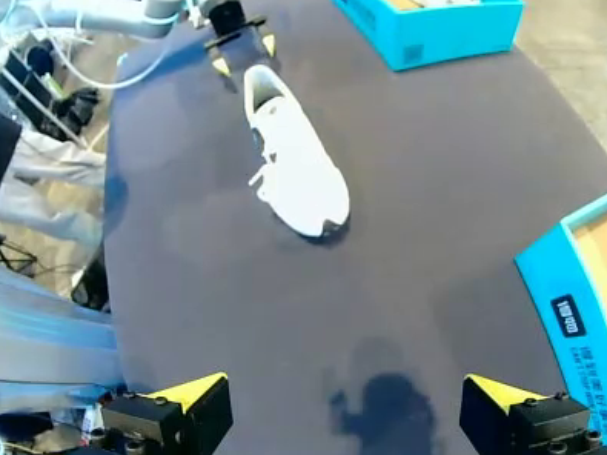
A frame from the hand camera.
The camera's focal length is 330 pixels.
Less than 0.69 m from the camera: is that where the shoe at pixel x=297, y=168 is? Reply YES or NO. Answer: YES
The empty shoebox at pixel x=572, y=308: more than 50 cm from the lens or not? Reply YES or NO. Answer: NO
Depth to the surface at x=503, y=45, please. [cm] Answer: 52.5 cm or so.
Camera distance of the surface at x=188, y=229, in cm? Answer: The depth is 52.0 cm.
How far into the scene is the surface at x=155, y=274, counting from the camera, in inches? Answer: Looks like 19.8 in.
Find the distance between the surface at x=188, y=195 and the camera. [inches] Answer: That's 21.5 in.
